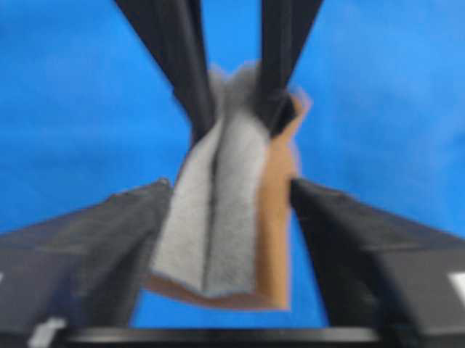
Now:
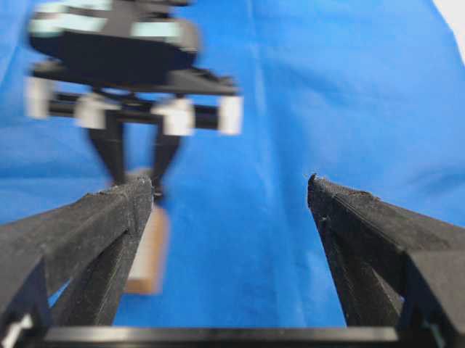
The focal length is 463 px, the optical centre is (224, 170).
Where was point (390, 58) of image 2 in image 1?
out of view
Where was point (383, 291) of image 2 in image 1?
on the gripper
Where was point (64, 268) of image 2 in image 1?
on the gripper
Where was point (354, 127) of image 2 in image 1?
[400, 58]
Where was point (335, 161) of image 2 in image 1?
[371, 108]
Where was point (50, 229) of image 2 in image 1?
on the gripper
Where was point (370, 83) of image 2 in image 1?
out of view
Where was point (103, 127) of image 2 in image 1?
moved
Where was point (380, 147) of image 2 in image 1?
[431, 88]
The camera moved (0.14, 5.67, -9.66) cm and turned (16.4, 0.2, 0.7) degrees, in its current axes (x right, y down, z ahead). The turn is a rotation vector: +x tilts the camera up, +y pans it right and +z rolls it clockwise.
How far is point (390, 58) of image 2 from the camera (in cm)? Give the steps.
In image 1: out of view, so can't triangulate
Depth by eye ≈ 49.8 cm
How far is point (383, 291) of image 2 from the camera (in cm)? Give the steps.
In image 1: it moves with the camera, so can't triangulate
Depth by eye ≈ 12.7 cm
